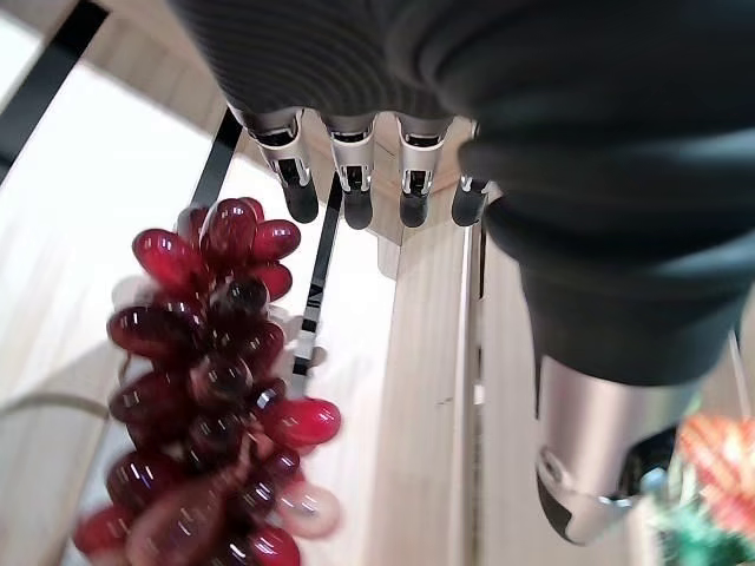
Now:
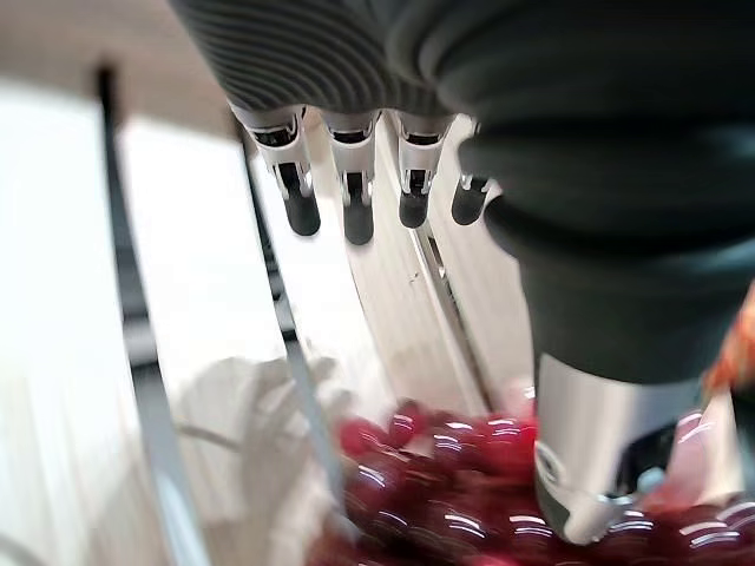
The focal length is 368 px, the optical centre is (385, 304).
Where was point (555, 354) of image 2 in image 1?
on the gripper
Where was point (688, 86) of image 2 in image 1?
on the gripper
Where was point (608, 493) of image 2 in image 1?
on the gripper
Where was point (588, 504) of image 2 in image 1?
on the gripper
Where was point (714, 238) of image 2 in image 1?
on the gripper
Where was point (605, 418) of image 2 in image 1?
on the gripper
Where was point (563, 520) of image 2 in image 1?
on the gripper
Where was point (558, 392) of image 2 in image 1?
on the gripper
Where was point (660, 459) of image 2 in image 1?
on the gripper
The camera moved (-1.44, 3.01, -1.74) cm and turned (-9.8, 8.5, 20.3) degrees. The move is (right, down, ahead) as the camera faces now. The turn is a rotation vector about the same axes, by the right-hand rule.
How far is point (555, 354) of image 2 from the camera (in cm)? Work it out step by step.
Match in image 1: it moves with the camera, so can't triangulate
Depth ≈ 6.2 cm
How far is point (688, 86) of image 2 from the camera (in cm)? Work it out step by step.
Match in image 1: it moves with the camera, so can't triangulate
Depth ≈ 3.6 cm
